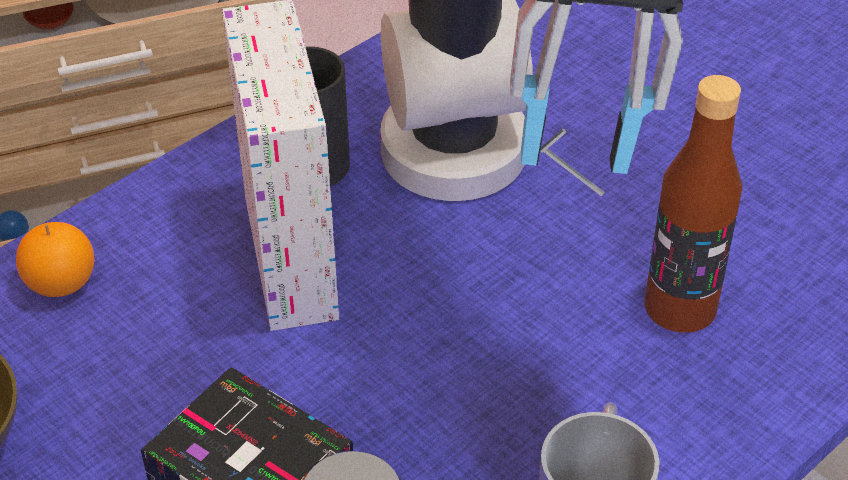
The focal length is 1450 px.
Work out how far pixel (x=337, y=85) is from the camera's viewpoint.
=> Roughly 1240 mm.
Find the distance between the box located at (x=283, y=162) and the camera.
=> Close to 1062 mm.
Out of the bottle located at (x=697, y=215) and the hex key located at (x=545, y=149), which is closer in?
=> the hex key
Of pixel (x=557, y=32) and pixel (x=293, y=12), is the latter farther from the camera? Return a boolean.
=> True
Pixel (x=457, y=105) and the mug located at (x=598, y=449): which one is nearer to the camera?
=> Going with the mug located at (x=598, y=449).
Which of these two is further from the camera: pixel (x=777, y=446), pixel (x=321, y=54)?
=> Pixel (x=321, y=54) is deeper.
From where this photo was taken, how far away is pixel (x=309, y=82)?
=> Roughly 1079 mm.
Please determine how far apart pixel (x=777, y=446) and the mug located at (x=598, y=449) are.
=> ~173 mm
